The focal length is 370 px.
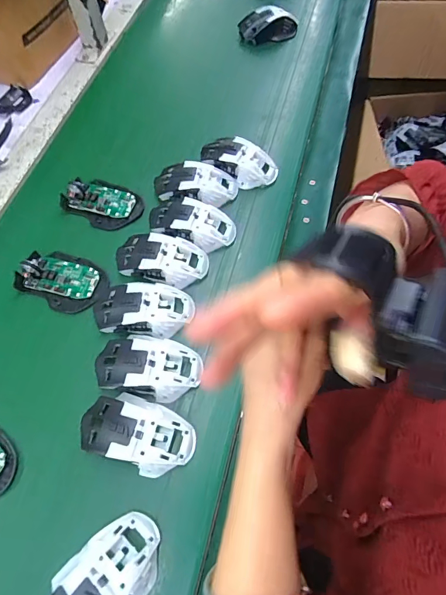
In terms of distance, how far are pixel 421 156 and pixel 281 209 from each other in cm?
76.1

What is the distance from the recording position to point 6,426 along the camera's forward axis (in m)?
0.397

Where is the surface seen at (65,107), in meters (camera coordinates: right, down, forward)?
(-0.268, -0.323, 0.630)

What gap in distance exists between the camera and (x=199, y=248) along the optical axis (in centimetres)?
47.8

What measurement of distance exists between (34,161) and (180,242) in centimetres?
30.2

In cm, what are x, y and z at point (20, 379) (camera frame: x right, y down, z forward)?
(-23.2, 9.4, 42.4)

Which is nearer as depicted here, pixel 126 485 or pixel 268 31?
pixel 126 485

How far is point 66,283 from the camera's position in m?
0.465

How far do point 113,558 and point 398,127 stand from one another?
1.234 metres

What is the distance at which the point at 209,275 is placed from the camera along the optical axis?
472mm

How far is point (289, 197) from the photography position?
0.524m

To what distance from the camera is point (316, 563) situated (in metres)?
0.403

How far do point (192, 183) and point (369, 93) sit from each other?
883 mm

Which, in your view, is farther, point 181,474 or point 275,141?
point 275,141

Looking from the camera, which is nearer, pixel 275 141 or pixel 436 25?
pixel 275 141

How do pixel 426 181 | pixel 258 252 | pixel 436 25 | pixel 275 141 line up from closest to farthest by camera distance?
1. pixel 426 181
2. pixel 258 252
3. pixel 275 141
4. pixel 436 25

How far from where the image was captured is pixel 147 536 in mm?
341

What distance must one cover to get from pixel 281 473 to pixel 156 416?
173 millimetres

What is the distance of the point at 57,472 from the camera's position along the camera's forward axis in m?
0.376

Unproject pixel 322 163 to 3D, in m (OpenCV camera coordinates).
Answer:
(0.150, -0.202, 0.559)

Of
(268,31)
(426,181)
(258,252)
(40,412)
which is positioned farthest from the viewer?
(268,31)

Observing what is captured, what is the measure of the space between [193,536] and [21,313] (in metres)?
0.324

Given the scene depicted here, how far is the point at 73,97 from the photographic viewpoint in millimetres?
639
